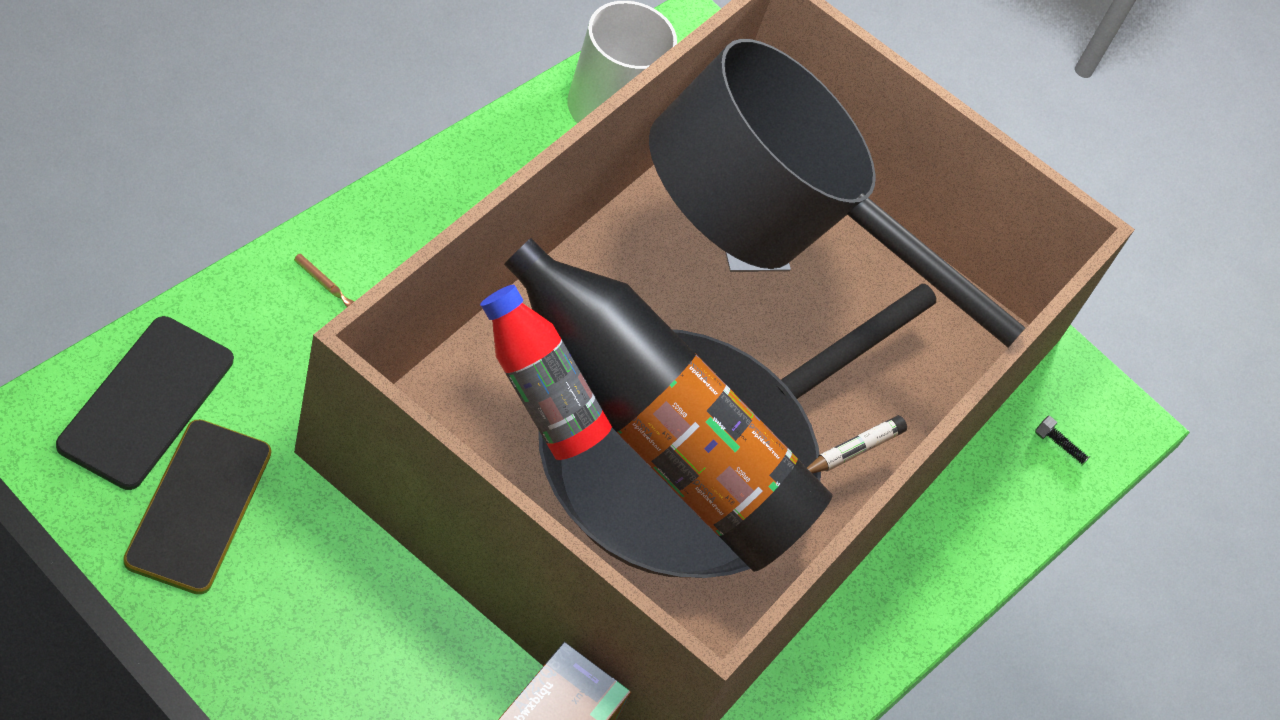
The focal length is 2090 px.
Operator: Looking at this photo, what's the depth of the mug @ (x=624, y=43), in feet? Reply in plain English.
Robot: 6.4 feet from the camera.
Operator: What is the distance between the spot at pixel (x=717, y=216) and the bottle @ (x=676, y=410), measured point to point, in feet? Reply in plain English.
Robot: roughly 0.6 feet
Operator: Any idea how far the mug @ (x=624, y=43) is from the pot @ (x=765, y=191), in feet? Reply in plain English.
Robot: They're about 1.2 feet apart.
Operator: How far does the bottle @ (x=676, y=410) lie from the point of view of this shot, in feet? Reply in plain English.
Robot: It's roughly 5.3 feet from the lens.
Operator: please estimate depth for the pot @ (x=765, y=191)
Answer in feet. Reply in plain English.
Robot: I'd estimate 5.5 feet.
